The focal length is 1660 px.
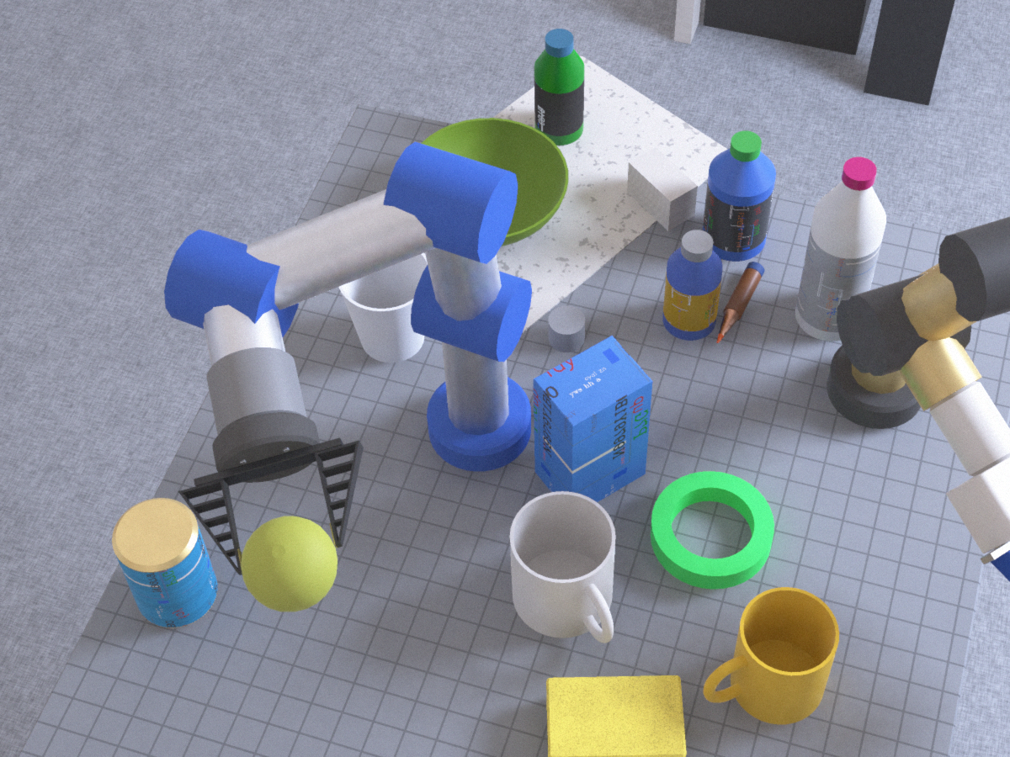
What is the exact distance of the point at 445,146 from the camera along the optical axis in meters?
1.785

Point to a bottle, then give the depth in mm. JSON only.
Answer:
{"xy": [739, 198], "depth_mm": 1651}

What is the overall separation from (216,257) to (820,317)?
0.636 metres

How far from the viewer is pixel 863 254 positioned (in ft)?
5.114

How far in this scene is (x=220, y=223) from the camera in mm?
2969

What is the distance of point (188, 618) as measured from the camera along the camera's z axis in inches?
58.39

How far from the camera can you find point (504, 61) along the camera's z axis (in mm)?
3194

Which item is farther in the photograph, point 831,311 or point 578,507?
point 831,311

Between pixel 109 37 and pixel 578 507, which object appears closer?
pixel 578 507

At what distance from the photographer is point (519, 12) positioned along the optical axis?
3.275m

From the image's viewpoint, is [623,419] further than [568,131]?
No

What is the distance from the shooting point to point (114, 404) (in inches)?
107.86

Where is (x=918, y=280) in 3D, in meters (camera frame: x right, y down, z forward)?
(0.338, -0.080, 1.355)

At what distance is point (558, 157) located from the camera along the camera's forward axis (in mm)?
1753

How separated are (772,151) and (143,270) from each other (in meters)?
1.153

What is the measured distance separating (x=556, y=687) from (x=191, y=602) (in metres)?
0.333

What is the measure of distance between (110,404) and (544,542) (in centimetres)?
141.4

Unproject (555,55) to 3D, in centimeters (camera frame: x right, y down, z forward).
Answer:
(5.2, -33.9, 173.8)
